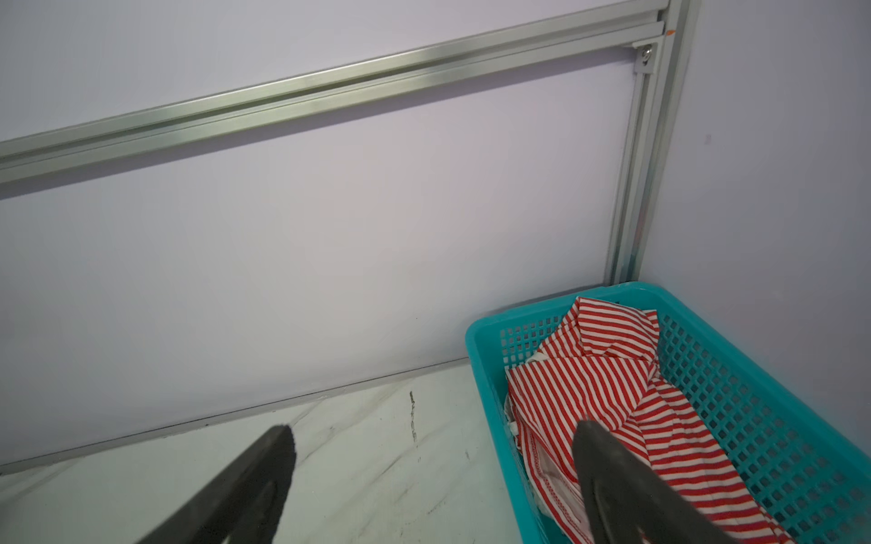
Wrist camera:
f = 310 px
**What left-right shift would put the TCP in line with the teal basket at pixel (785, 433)?
a) right: 12.0 in
b) left: 12.0 in**
a

**Please say whether the striped cloth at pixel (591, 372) lies to the right of the robot's hand.
a) Yes
b) No**
a

